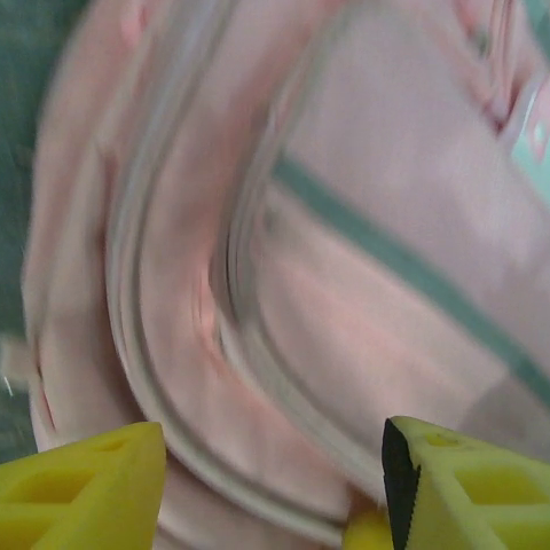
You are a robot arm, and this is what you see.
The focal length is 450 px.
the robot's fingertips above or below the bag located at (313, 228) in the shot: Below
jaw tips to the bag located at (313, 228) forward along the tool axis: 2.7 inches
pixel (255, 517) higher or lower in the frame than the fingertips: Lower
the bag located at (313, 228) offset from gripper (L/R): Right by 0.5 inches
